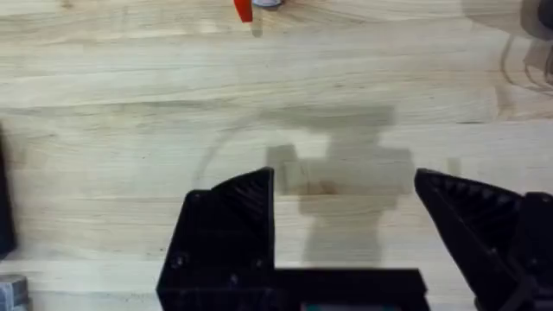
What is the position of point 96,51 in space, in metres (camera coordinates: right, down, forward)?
(-0.260, -0.157, 0.461)

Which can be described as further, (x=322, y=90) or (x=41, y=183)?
(x=41, y=183)

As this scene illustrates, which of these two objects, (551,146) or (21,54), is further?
(21,54)

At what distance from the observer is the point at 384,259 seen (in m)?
0.42

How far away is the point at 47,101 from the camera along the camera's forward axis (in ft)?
1.54

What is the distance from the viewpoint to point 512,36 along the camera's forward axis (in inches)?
16.06

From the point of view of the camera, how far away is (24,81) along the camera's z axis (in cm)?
47.2

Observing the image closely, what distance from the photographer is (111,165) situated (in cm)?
45.9

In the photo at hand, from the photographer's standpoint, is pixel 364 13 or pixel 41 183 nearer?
pixel 364 13

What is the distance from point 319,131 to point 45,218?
16.71 inches

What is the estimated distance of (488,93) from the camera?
41.1 centimetres

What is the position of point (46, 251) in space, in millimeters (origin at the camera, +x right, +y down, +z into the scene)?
(-341, 139, 470)

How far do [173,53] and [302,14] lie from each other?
19.1 cm

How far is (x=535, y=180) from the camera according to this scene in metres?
0.41

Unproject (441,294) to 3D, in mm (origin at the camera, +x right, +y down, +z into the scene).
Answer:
(223, 180, 417)

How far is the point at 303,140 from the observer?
433 millimetres

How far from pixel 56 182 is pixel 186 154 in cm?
20.3

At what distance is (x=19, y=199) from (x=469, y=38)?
0.68 m

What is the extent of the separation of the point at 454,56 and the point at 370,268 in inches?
11.91

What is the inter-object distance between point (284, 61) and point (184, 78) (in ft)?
0.47

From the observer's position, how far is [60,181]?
467mm
